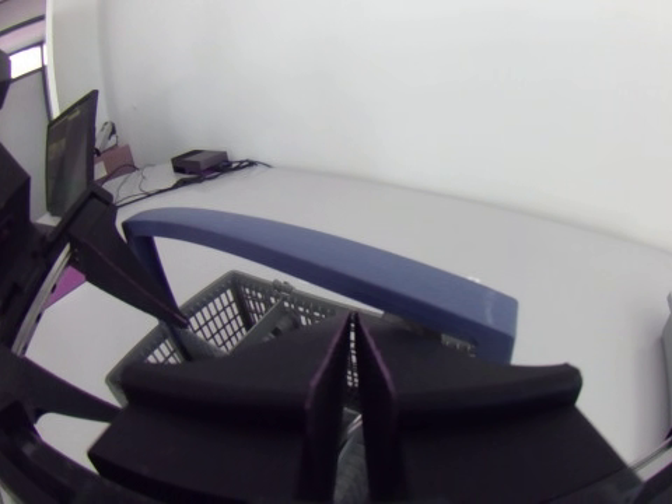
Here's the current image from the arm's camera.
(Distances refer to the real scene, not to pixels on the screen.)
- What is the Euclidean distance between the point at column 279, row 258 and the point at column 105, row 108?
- 2.752m.
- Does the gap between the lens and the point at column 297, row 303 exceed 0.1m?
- Yes.
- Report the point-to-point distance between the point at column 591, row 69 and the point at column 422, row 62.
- 0.344m.
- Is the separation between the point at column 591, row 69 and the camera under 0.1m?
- No.
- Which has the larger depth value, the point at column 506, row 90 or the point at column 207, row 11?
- The point at column 207, row 11.
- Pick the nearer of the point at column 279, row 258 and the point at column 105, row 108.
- The point at column 279, row 258.
